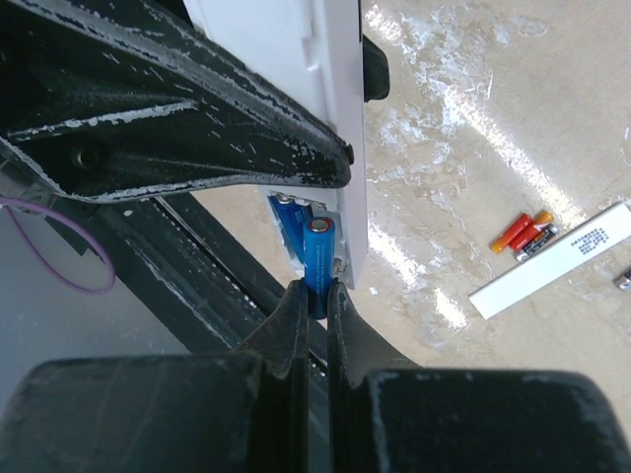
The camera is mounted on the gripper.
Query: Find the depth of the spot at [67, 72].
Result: 8.8 centimeters.
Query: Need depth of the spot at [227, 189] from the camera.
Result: 41.3 centimeters.
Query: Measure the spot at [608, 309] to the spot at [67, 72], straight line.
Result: 42.2 centimeters.
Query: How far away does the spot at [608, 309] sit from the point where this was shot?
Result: 34.7 centimeters.
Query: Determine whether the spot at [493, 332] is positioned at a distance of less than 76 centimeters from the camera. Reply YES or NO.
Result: YES.
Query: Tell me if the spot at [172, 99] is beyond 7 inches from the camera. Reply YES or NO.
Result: NO.
